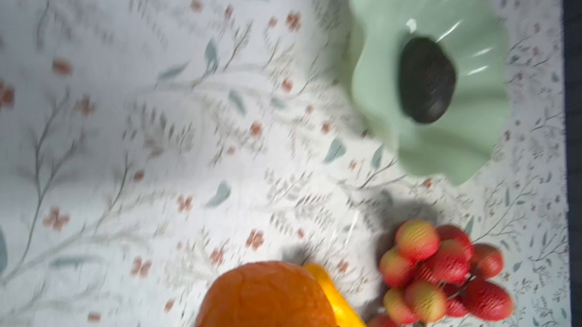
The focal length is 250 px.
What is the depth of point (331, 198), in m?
0.27
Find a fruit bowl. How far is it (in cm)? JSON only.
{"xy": [434, 3], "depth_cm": 27.3}
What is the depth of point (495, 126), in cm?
27.4
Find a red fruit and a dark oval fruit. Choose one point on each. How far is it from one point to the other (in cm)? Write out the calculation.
Red fruit: pixel (486, 300), depth ≈ 24.4 cm
Dark oval fruit: pixel (426, 80), depth ≈ 26.5 cm
Gap in the image plane ≈ 21.2 cm
Depth gap = 26.5 - 24.4 = 2.1 cm
Total distance = √(gap in the image plane² + depth gap²) = √(21.2² + 2.1²) = 21.3 cm
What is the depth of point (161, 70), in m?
0.20
